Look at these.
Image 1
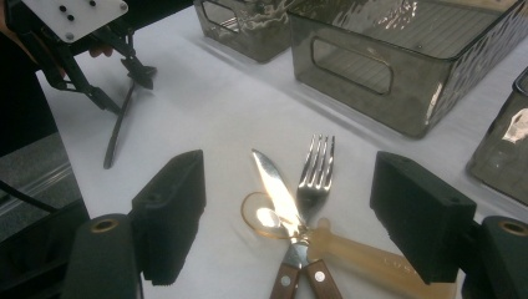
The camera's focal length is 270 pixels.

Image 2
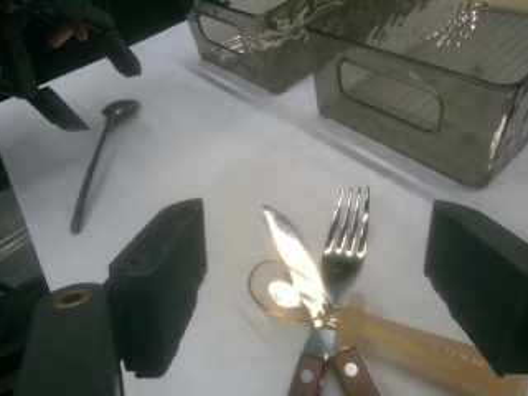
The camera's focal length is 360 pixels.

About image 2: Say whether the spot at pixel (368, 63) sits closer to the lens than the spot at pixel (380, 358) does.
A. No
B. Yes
A
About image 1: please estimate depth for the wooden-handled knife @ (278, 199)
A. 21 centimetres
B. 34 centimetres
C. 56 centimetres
A
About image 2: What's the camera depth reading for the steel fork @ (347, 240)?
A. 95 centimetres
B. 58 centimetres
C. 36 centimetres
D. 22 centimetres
D
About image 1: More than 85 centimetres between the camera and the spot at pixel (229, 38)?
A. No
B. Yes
A
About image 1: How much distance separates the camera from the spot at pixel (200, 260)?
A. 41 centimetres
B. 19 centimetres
B
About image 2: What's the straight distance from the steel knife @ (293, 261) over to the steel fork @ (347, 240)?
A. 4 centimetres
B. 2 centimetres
A
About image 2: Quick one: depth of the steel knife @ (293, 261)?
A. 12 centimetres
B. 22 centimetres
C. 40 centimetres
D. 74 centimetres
B
